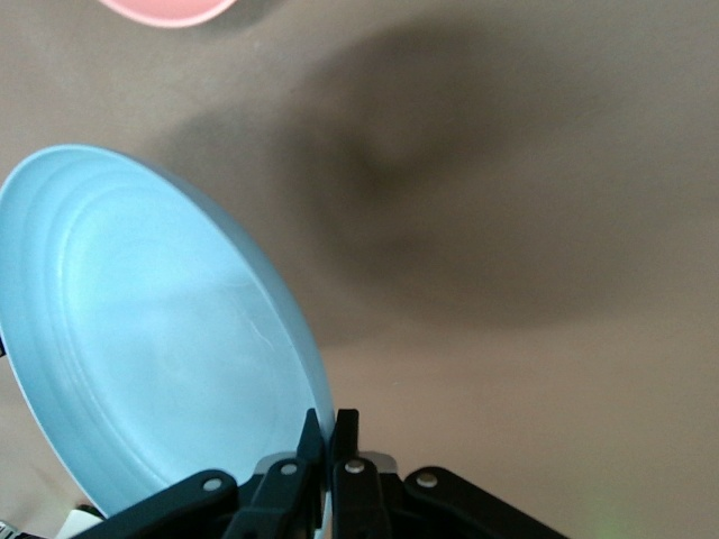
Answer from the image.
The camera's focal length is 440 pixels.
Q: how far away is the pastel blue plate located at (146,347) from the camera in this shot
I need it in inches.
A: 7.2 inches
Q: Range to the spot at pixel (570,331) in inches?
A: 11.5 inches
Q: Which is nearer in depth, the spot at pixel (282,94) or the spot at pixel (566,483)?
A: the spot at pixel (282,94)
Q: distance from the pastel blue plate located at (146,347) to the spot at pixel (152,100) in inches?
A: 7.4 inches
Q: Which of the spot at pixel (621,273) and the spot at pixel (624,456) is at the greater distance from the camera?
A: the spot at pixel (624,456)
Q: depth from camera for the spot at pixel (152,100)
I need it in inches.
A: 11.4 inches
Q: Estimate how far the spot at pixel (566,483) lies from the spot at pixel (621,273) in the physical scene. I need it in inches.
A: 8.8 inches
